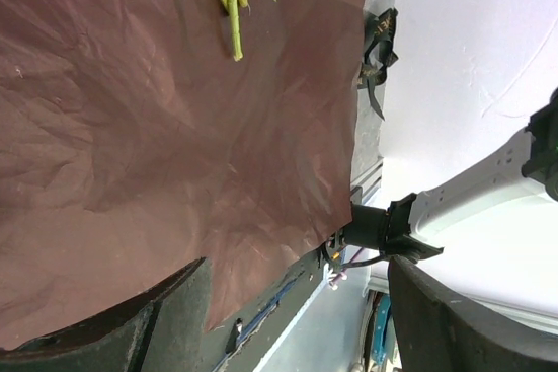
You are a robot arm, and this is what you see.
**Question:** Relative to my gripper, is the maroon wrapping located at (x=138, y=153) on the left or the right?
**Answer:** Left

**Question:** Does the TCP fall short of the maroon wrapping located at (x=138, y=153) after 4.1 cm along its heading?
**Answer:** Yep

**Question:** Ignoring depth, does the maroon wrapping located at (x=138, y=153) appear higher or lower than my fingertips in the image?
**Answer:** Higher

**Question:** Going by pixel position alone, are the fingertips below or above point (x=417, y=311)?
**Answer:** Above

